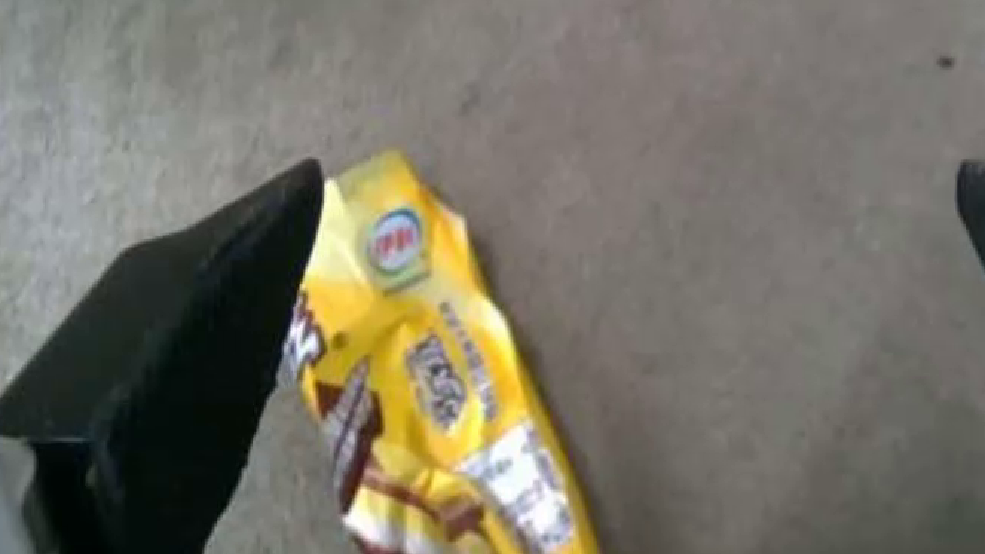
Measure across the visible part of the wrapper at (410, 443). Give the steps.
Real span ≈ 6.7 cm
Endpoints: (333, 478), (537, 388)
Span in pixels = √((537 - 333)² + (478 - 388)²) = 223 px
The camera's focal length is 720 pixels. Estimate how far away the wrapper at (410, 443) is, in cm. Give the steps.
Depth = focal length × real span / span in pixels = 720 × 6.7 / 223 = 21.6 cm
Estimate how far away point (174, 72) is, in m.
0.268
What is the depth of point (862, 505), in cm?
23.7
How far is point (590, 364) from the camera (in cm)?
24.7
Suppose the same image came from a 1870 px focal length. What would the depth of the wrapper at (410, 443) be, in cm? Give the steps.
Depth = focal length × real span / span in pixels = 1870 × 6.7 / 223 = 56.2 cm
